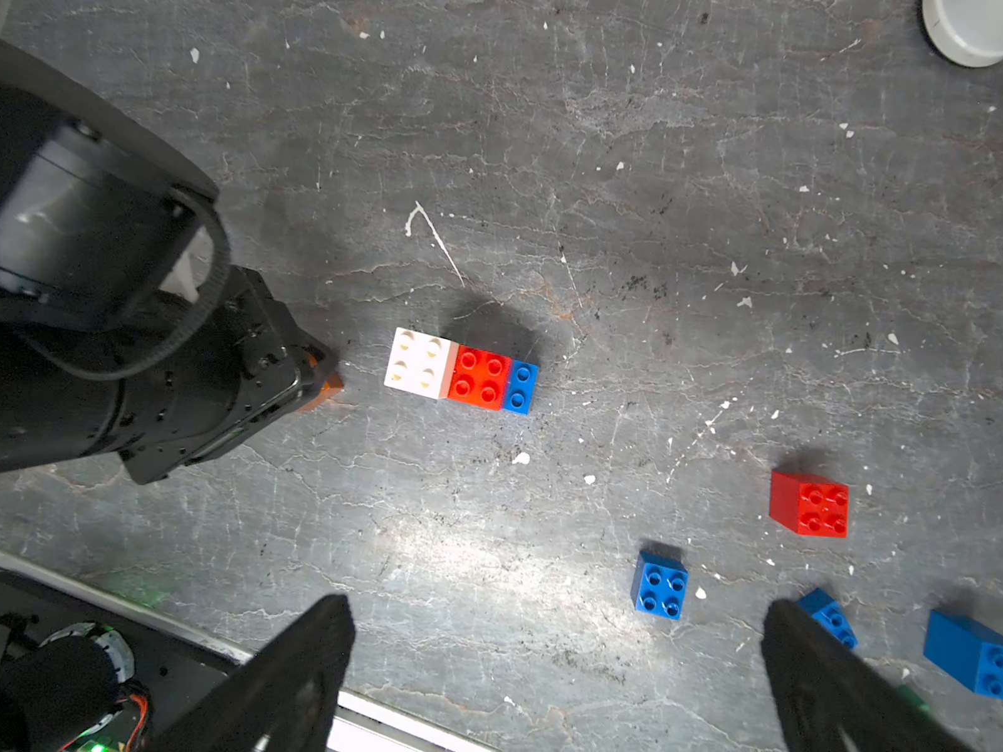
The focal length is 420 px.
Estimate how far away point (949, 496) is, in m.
0.312
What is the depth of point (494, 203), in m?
0.312
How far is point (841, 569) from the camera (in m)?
0.310
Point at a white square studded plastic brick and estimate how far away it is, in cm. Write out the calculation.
Location: (424, 356)
Endpoints: (390, 356), (452, 371)
Apparent size = √((452 - 390)² + (371 - 356)²) = 64 px
True size ≈ 3.5 cm
Distance = focal length × true size / apparent size = 420 × 3.5 / 64 = 23.0 cm
